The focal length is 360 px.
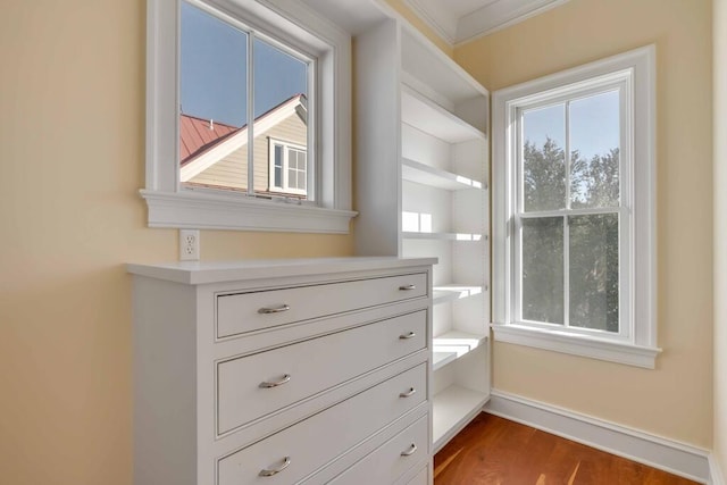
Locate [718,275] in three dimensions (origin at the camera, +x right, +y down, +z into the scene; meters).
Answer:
(1.63, 0.15, 1.63)

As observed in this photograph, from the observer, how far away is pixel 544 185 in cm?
240

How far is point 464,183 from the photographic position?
7.64ft

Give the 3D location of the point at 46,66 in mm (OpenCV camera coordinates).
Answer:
(-889, -493, 997)

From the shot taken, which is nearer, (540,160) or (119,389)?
(119,389)

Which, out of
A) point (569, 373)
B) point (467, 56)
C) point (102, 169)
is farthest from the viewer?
point (467, 56)

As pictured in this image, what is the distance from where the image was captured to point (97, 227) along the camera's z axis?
3.52 feet

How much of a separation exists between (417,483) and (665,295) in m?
1.61

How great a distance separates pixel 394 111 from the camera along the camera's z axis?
175 centimetres

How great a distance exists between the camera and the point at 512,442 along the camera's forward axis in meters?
2.14

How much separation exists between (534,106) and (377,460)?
2.35 metres

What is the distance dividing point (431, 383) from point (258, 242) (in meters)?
0.98

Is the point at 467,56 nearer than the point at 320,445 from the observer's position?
No

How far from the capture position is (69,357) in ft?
3.36

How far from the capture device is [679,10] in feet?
6.14

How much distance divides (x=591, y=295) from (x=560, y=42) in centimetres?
161

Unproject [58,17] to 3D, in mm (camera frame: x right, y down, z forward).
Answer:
(-875, -645, 1021)

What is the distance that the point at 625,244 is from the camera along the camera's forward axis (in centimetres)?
205

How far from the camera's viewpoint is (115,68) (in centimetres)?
112

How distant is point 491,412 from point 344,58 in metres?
2.46

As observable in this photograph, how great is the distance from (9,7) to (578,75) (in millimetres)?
2589

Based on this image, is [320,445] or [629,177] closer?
[320,445]

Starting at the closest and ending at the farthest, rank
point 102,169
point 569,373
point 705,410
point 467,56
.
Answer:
point 102,169, point 705,410, point 569,373, point 467,56
